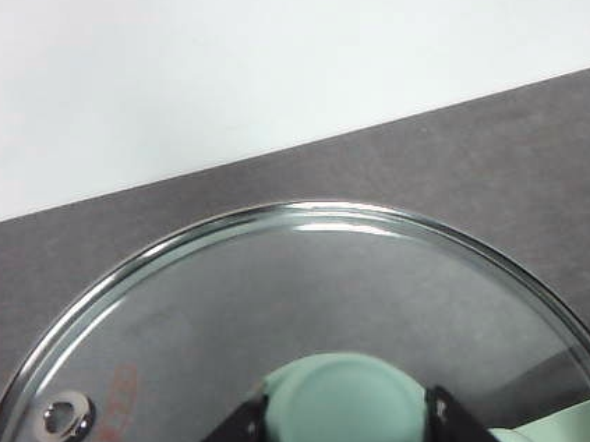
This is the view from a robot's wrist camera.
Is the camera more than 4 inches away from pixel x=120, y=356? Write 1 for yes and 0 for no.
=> 1
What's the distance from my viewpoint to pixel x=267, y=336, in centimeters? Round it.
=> 18 centimeters
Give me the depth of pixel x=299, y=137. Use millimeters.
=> 573 millimeters
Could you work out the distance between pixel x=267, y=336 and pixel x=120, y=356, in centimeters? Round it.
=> 4 centimeters
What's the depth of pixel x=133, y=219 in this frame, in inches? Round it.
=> 21 inches
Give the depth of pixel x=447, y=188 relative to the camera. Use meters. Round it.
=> 0.54 meters
